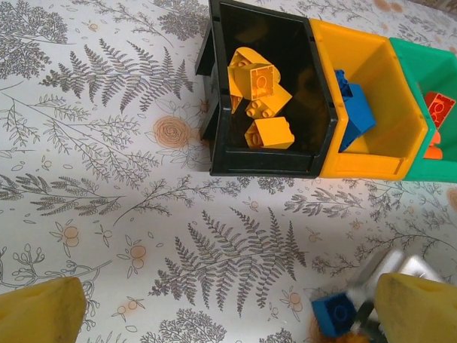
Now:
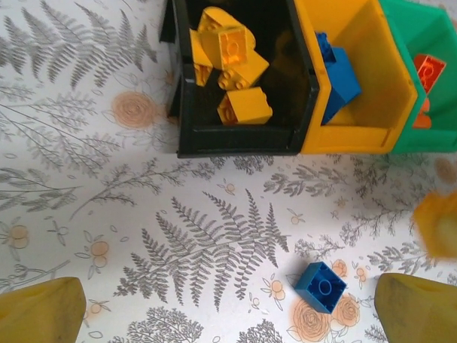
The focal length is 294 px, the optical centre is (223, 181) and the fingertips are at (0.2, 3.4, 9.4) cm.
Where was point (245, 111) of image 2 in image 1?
[270, 136]
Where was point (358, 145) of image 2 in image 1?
[373, 172]
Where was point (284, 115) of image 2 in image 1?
[304, 142]
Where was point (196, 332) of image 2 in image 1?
[220, 334]
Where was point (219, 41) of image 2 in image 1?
[250, 75]
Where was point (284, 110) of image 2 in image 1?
[305, 137]
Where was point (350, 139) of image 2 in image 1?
[365, 166]
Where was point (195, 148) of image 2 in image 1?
[226, 167]
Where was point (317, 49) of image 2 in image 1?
[336, 84]
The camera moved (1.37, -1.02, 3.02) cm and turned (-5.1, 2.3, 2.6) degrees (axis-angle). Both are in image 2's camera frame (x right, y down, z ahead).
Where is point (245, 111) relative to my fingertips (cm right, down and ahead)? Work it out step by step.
Match in image 1: (270, 136)
Lens distortion: small
Corrected for the turn = (270, 136) rotated by (5.1, -2.3, -2.6) degrees = (256, 107)
Disparity in x = 256 - 245 = 11 px
Pixels from centre = 256 - 223 = 33 px
Depth = (focal length × move right - pixels from centre × move ahead) / disparity = (294 × 1.37 - 33 × 3.02) / 11 = (402.78 - 99.66) / 11 = 303.12 / 11 = 27.6 cm
Right of the camera = (x - centre x) × depth / focal length = (245 - 223) × 27.6 / 294 = 2.1 cm
Down from the camera = (y - centre y) × depth / focal length = (111 - 181) × 27.6 / 294 = -6.6 cm
Offset = (right, down, depth) - fingertips = (2.1, -6.6, 27.6) - (0.2, 3.4, 9.4) = (1.9, -10.0, 18.2) cm
Between the fingers? no
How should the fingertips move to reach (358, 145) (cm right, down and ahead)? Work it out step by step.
Match in image 1: (373, 172)
Lens distortion: small
Corrected for the turn = (373, 172) rotated by (5.1, -2.3, -2.6) degrees = (358, 140)
Disparity in y = 140 - 145 = -5 px, too small to triangulate
Estimated depth ≈ 30.7 cm
Right of the camera = (x - centre x) × depth / focal length = (358 - 223) × 30.7 / 294 = 14.1 cm
Down from the camera = (y - centre y) × depth / focal length = (145 - 181) × 30.7 / 294 = -3.8 cm
Offset = (right, down, depth) - fingertips = (14.1, -3.8, 30.7) - (0.2, 3.4, 9.4) = (13.9, -7.2, 21.3) cm
Between the fingers? no
